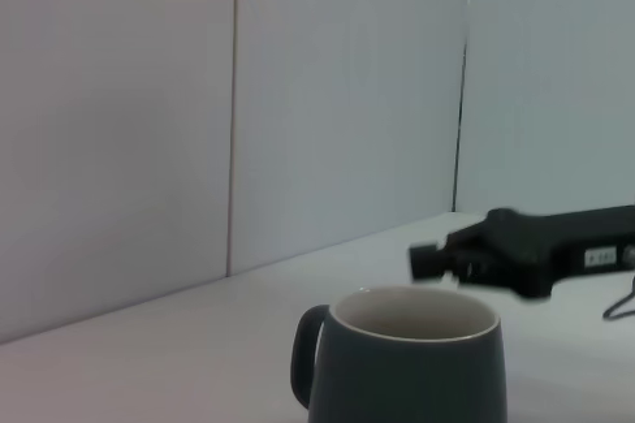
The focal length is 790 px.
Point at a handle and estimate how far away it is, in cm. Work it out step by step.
Position in the image: (309, 326)
Edges: (296, 398), (315, 307)
Size in the image = √((315 − 296)² + (398 − 307)²) = 93 px
Real size ≈ 4.9 cm
Distance = focal length × real size ÷ size in the image = 790 × 4.9 ÷ 93 = 41.6 cm
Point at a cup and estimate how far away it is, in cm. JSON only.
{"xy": [402, 391], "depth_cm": 32.7}
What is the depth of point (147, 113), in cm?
58.6
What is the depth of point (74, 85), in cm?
53.4
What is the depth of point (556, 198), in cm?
91.5
